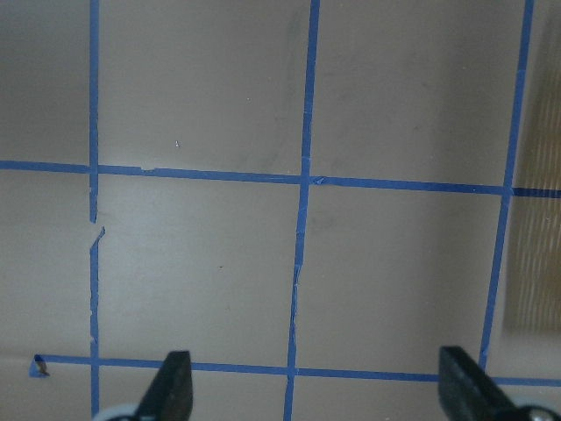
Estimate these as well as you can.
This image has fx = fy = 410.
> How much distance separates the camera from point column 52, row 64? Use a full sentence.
The distance between the camera and point column 52, row 64 comes out to 45 cm.
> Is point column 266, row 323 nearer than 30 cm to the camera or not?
no
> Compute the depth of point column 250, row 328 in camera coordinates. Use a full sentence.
Point column 250, row 328 lies at roughly 50 cm from the camera.
